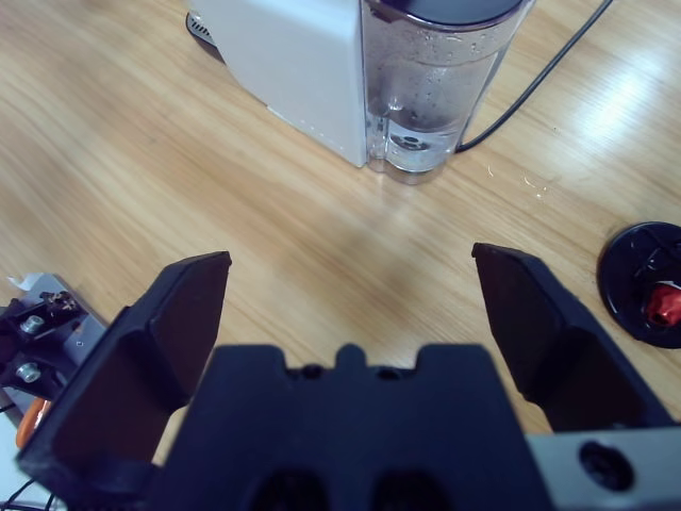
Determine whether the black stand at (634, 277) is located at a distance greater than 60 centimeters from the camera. no
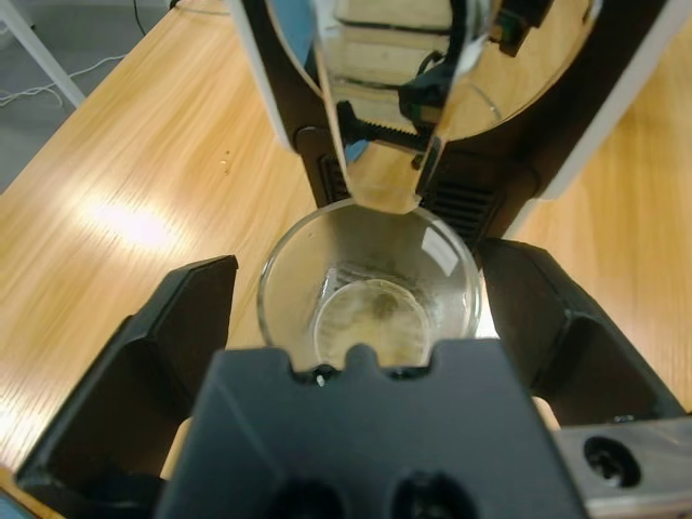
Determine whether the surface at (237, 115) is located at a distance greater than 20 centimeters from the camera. yes
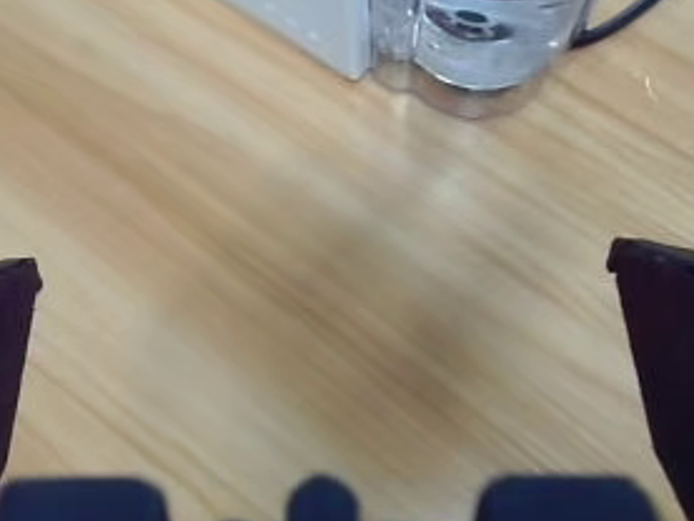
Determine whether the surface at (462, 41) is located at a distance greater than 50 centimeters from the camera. no
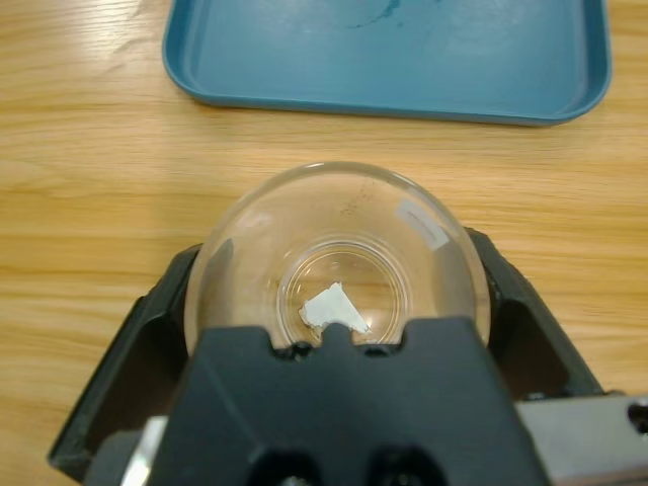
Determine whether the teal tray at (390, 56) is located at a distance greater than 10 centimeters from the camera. yes
